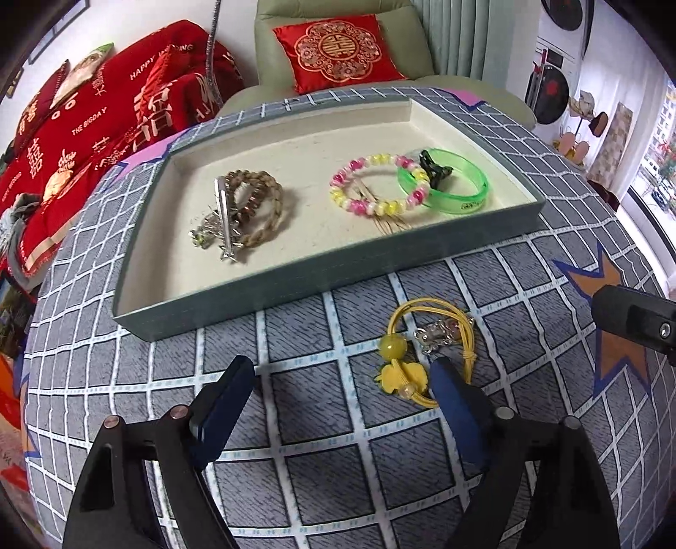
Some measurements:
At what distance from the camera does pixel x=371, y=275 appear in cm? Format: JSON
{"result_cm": 14.5}
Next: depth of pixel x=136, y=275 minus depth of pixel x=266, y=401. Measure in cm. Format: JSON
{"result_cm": 2.1}
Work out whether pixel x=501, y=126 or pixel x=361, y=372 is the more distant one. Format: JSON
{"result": "pixel x=501, y=126"}
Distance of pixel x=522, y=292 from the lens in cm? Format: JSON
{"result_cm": 13.6}
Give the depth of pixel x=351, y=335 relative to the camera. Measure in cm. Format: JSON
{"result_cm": 13.1}
